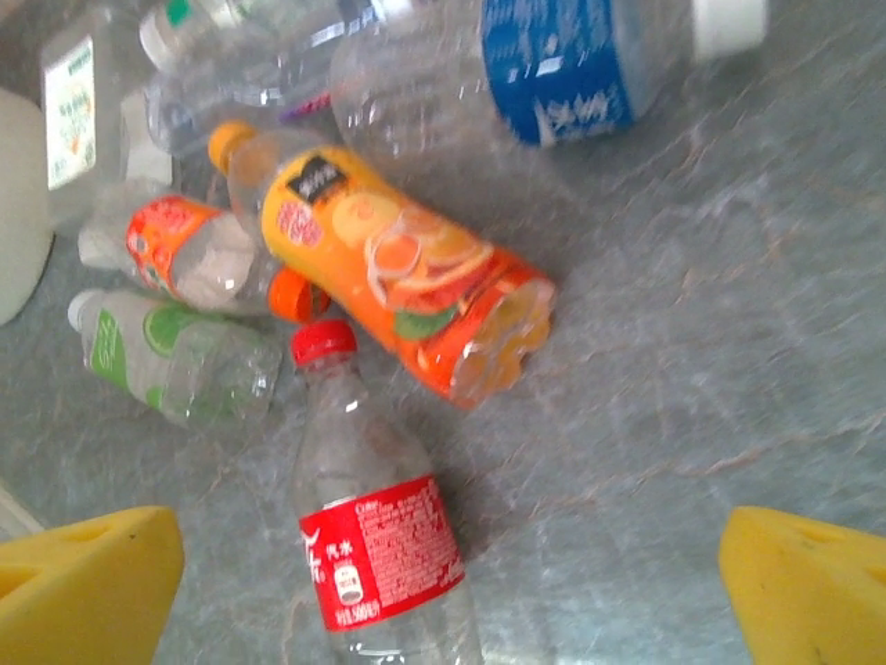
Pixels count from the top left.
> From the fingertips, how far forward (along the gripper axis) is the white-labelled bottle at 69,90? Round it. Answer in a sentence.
The approach depth from the fingertips to the white-labelled bottle at 69,90 is about 13 inches.
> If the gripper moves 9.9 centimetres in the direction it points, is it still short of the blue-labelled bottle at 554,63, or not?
yes
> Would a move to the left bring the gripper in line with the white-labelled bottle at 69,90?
yes
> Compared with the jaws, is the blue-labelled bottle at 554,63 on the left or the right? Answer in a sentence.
The side of the gripper that the blue-labelled bottle at 554,63 is on is the right.
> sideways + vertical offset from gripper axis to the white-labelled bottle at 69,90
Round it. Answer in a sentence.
To line the gripper up with the white-labelled bottle at 69,90 in its own frame, it should move 10 inches left and 2 inches up.
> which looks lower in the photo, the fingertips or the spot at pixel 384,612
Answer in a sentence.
In the photo, the spot at pixel 384,612 appears lower than the fingertips.
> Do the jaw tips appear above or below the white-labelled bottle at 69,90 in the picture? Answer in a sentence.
The jaw tips appear below the white-labelled bottle at 69,90 in the picture.
